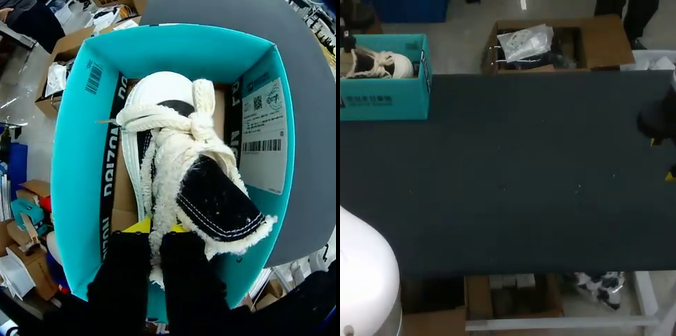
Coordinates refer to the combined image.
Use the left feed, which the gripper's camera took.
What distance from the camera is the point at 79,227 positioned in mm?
153

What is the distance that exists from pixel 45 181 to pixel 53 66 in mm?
1124

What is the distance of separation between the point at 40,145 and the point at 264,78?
178.7 centimetres

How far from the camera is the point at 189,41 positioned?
0.380 feet

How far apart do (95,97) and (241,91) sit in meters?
0.191

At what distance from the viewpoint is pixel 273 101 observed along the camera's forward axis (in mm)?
105

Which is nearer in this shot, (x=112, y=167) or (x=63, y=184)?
(x=63, y=184)

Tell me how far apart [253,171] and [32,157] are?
1.921m

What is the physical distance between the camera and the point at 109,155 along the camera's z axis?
20.5 centimetres

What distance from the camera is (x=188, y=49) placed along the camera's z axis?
0.130 m

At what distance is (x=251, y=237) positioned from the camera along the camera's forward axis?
0.072 m

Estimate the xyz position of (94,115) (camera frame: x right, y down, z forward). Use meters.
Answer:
(-0.089, -0.064, 0.158)

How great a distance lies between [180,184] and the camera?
3.80 inches

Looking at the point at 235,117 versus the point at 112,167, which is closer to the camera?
the point at 235,117

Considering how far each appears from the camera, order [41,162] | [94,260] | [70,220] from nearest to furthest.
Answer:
[70,220], [94,260], [41,162]

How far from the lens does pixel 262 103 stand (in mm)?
122

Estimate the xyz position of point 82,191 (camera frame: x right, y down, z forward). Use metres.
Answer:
(-0.103, 0.029, 0.157)
